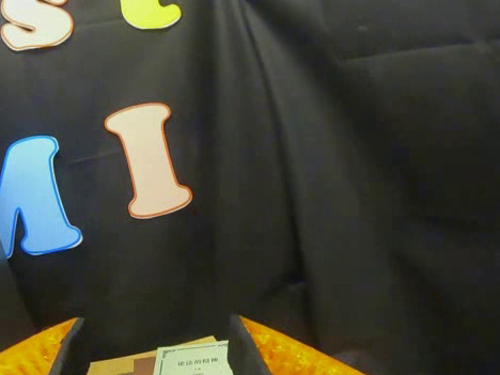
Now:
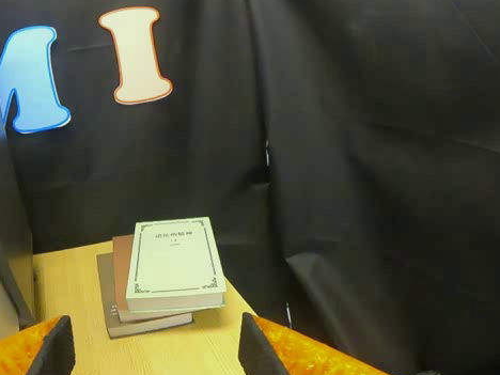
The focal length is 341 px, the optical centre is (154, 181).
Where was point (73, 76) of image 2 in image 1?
[80, 191]
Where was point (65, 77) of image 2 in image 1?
[72, 193]
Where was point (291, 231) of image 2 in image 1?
[329, 337]
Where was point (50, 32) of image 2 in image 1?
[51, 142]
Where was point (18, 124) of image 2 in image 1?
[27, 246]
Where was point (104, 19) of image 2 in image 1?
[109, 122]
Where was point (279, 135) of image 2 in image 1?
[314, 237]
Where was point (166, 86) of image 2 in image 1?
[184, 194]
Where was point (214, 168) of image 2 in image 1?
[243, 276]
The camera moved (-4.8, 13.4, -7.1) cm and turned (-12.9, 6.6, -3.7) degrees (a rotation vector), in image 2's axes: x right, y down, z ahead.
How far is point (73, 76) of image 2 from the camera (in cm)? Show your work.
Match in image 1: (80, 191)
Lens distortion: too large to triangulate
Estimated depth ≈ 81.9 cm
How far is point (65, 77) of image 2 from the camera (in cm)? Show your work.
Match in image 1: (72, 193)
Lens distortion: too large to triangulate
Estimated depth ≈ 81.2 cm
